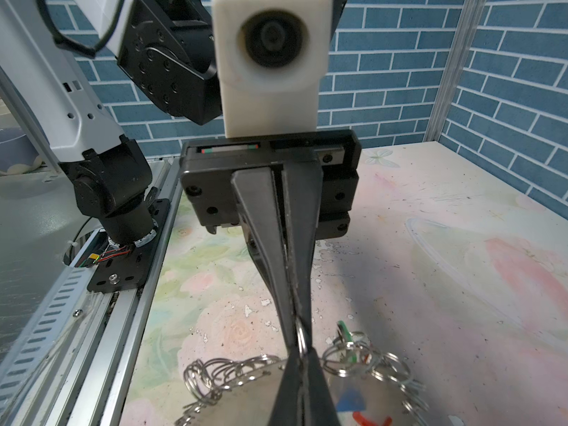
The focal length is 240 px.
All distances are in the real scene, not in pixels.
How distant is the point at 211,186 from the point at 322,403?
0.304 feet

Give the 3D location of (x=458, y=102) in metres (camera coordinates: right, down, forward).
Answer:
(0.489, -0.290, 0.652)

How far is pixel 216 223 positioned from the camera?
0.414 ft

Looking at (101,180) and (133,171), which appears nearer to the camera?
(101,180)

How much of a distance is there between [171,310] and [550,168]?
726 mm

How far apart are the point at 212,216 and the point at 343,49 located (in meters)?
0.624

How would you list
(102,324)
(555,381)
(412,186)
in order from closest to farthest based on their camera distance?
(555,381), (102,324), (412,186)

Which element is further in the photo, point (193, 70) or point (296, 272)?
point (193, 70)

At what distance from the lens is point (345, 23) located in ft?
1.849

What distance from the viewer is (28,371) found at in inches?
10.53

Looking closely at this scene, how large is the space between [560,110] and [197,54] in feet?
2.121

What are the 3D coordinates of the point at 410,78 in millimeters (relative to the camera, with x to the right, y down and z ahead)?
(348, -343, 650)

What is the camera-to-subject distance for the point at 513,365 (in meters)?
0.235

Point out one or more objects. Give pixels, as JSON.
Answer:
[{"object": "blue bowl", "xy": [1, 149]}]

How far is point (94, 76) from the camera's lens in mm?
558

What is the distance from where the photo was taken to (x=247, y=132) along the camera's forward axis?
0.477 feet

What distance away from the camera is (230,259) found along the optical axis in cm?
37.4

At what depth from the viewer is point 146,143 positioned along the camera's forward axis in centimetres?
64.7
